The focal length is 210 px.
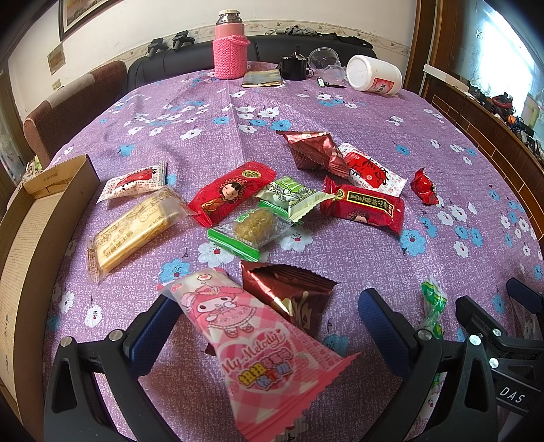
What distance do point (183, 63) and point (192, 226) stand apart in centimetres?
145.1

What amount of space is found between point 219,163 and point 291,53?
1322 millimetres

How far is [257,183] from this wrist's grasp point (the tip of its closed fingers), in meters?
0.07

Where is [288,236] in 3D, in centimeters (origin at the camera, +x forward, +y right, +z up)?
(13.9, 1.2, -0.5)

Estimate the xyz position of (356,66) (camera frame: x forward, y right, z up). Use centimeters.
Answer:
(31.5, 18.2, 34.2)

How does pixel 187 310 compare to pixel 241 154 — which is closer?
pixel 187 310

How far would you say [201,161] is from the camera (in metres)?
0.19

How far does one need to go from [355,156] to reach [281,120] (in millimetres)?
114

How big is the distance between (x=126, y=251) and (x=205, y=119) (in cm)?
19.8

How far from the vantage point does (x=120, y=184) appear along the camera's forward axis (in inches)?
6.13

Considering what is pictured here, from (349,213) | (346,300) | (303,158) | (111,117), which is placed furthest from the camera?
(111,117)

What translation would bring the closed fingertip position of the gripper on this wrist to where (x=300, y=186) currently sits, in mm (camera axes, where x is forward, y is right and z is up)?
(4, 20, 62)

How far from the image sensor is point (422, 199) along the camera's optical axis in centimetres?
15.9

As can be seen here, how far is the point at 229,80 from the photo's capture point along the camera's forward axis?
37.9cm

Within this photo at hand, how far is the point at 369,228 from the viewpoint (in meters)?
0.14

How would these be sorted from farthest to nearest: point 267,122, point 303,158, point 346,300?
point 267,122, point 303,158, point 346,300

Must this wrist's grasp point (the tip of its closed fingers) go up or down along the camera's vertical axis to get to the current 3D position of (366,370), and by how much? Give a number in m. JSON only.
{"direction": "down", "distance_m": 0.043}

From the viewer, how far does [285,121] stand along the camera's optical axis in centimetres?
22.9

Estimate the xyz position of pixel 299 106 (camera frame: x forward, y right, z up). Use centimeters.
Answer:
(26.9, 4.3, 17.9)

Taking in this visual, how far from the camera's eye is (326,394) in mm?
81

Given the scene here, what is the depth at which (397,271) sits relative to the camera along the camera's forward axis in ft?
0.40

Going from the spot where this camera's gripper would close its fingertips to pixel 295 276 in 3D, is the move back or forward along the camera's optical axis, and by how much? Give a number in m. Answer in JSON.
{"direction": "back", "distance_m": 0.033}

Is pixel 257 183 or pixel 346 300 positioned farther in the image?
pixel 257 183

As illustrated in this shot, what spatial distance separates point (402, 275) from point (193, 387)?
0.15 m

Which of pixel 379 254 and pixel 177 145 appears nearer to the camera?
pixel 379 254

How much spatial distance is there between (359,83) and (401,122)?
0.15 m

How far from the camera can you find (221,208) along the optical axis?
13.9 cm
